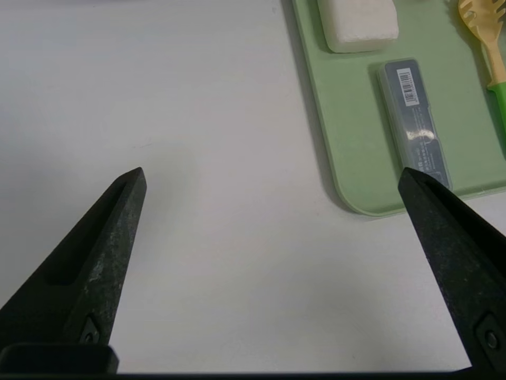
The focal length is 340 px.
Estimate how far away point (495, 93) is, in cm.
32.0
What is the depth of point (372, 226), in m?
0.296
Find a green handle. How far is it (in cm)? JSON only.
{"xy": [501, 88], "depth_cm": 31.5}
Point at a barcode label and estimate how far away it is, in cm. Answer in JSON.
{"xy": [405, 77], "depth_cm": 30.1}
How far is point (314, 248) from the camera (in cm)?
28.7
